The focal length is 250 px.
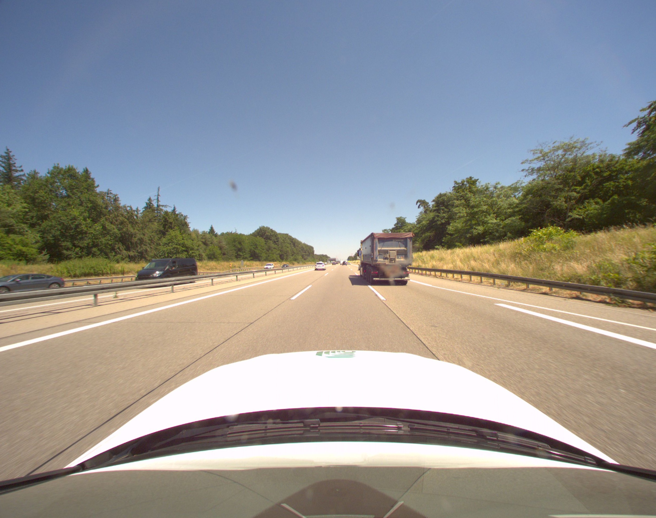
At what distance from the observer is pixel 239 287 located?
582 inches

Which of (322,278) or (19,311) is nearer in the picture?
(19,311)

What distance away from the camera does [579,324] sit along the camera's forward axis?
5.97m

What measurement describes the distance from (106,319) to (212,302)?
3.06 m

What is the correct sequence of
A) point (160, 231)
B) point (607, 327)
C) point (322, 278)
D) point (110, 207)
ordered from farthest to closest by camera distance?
1. point (160, 231)
2. point (110, 207)
3. point (322, 278)
4. point (607, 327)

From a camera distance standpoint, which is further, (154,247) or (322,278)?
(154,247)

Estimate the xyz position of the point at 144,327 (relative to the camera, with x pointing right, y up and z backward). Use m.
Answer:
(-4.43, -1.62, -5.79)

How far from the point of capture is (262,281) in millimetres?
18981

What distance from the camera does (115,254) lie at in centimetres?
4483

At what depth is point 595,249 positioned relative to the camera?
12595mm

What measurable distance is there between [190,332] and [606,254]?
56.4 ft

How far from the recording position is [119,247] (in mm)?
45825

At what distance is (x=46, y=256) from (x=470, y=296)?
170 ft

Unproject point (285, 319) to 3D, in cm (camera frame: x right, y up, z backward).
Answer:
(-123, -161, -644)

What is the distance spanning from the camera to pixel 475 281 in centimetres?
1699

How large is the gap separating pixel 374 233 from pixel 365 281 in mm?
5069

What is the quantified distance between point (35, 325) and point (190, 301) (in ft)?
13.1

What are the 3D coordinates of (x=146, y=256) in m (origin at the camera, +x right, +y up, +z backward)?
(-41.26, 0.33, -54.40)

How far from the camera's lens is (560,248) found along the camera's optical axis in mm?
14564

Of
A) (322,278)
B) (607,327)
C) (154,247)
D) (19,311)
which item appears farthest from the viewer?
(154,247)

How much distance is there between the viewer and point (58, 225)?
36.8 meters

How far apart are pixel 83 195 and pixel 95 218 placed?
402 cm

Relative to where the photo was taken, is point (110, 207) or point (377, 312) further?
point (110, 207)
